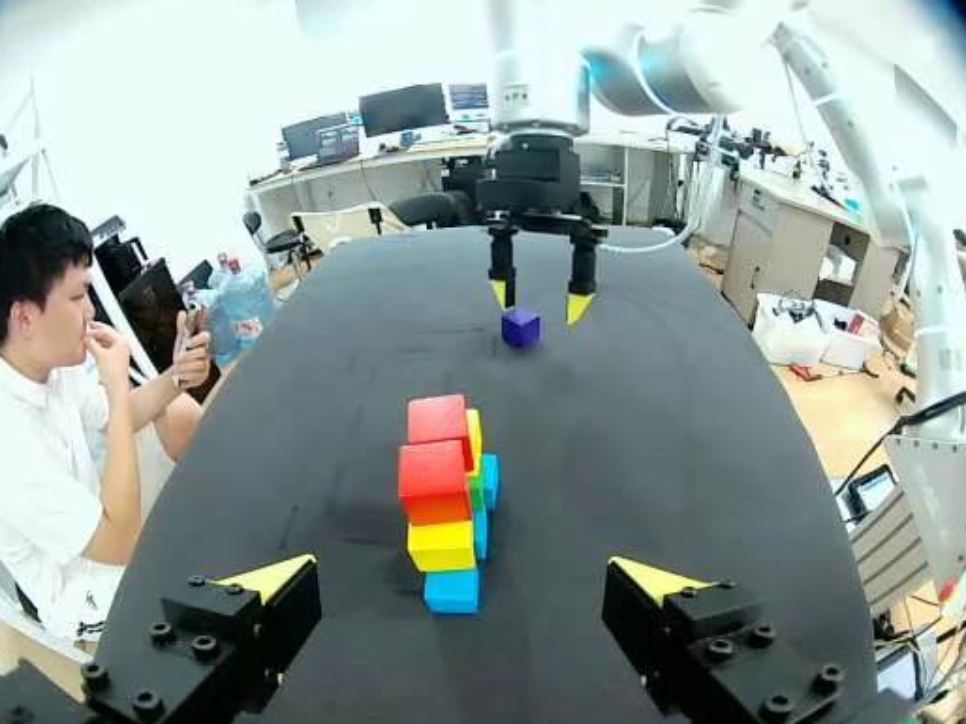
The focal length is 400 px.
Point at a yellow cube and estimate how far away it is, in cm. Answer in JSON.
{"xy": [444, 546], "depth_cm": 18.4}
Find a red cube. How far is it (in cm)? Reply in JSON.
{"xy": [435, 495], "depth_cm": 17.7}
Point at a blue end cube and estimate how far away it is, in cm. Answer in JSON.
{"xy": [451, 593], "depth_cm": 22.3}
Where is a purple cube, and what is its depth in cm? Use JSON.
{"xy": [519, 324], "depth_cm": 40.6}
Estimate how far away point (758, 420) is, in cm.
31.8
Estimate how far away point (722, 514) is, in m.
0.261
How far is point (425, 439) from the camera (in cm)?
19.6
